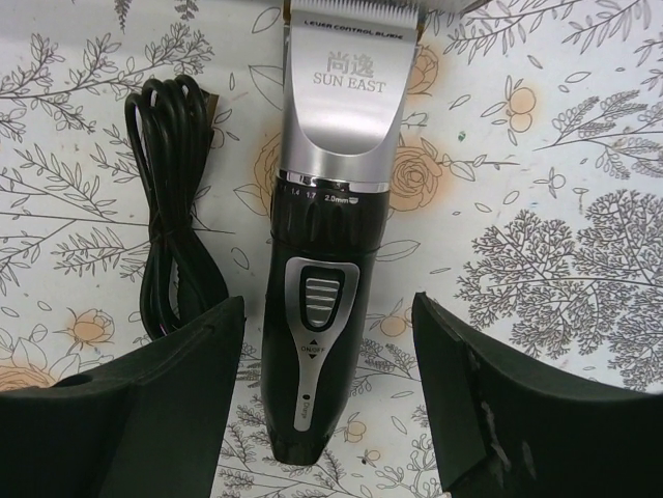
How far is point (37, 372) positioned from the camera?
0.187 meters

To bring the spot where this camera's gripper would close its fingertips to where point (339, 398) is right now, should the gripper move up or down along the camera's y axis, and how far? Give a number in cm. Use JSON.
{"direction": "down", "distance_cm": 3.8}

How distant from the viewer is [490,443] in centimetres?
7.8

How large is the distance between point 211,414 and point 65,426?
0.062 m

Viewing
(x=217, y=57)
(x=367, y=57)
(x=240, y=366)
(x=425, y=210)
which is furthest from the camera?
(x=240, y=366)

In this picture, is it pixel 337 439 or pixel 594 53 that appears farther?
pixel 337 439

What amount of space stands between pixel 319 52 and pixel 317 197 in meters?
0.043

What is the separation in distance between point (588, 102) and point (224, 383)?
0.167 m

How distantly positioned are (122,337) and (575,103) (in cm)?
21.4

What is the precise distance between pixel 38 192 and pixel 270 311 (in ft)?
0.347

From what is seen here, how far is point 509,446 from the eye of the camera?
0.070m

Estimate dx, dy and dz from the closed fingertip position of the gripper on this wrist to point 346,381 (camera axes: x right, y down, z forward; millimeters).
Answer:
(7, 31, 10)

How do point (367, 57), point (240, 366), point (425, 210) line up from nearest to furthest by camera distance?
point (367, 57) < point (425, 210) < point (240, 366)

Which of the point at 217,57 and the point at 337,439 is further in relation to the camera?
the point at 337,439

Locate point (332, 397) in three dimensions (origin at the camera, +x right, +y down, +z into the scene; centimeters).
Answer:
(0.0, 5.6, 15.8)

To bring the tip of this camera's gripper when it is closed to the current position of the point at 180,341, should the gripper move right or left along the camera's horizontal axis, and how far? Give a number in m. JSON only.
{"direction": "left", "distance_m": 0.035}

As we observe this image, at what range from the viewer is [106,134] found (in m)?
0.153

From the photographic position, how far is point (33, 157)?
0.509 ft

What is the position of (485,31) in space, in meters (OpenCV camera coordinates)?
(0.056, -0.081, 0.147)

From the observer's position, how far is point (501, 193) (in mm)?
167

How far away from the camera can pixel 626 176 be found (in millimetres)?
166

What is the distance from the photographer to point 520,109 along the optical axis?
156mm

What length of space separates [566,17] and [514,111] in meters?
0.036

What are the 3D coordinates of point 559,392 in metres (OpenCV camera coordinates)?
(0.037, 0.023, 0.065)

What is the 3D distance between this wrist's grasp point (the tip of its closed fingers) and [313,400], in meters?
0.038

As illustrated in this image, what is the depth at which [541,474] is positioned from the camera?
0.204ft

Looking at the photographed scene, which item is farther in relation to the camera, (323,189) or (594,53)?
(594,53)
